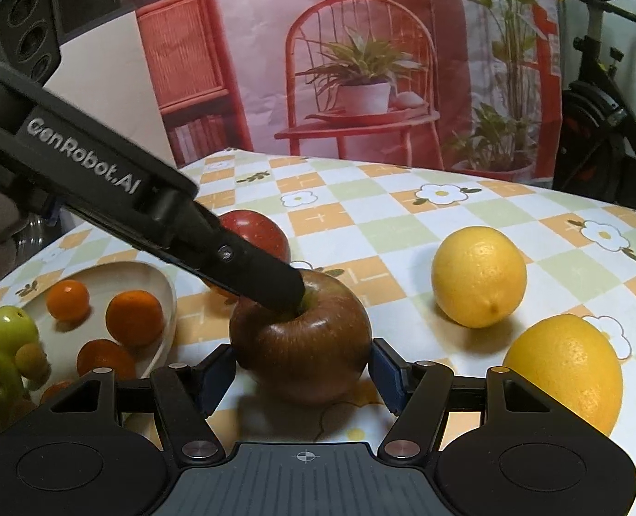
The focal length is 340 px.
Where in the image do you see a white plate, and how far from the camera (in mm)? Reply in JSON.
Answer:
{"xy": [170, 309], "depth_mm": 203}

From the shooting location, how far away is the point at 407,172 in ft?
1.343

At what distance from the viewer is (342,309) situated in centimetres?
12.6

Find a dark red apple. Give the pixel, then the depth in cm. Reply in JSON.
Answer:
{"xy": [302, 342], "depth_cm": 11.8}

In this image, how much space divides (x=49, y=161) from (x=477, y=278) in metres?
0.177

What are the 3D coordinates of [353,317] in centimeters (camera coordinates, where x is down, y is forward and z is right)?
(2.2, 12.7, 1.3)

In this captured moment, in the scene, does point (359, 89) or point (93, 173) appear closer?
point (93, 173)

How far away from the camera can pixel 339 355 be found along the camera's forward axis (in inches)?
4.74

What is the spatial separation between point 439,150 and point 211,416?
0.953m

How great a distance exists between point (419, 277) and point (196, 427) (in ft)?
0.646

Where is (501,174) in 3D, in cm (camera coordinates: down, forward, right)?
(-27.5, 98.6, 60.0)

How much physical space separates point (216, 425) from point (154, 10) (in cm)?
88.6

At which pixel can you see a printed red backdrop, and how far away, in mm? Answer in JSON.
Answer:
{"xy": [364, 62], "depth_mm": 766}

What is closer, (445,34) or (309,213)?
(309,213)

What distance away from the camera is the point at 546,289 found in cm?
19.9

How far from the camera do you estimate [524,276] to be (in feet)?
0.521

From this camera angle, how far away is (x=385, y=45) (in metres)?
0.747

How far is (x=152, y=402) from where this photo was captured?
0.083 metres

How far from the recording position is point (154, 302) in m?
0.199

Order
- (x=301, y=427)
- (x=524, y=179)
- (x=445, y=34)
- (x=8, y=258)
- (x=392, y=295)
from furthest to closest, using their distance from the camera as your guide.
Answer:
(x=524, y=179) > (x=445, y=34) > (x=392, y=295) > (x=301, y=427) > (x=8, y=258)
